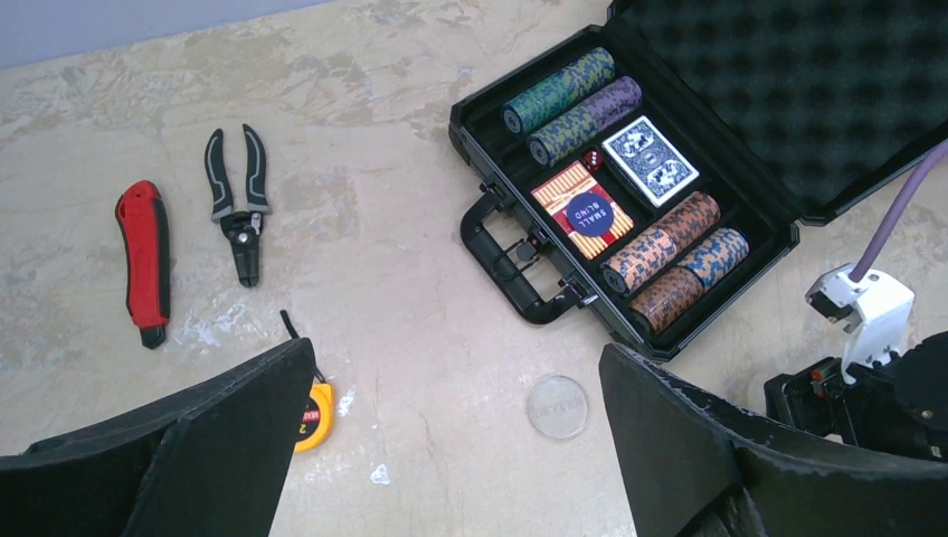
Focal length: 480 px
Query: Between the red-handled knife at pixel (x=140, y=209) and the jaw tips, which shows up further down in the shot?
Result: The jaw tips
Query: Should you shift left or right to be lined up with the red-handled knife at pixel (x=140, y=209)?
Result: Left
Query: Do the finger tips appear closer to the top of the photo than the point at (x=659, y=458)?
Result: Yes
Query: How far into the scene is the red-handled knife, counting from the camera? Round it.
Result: 45 cm
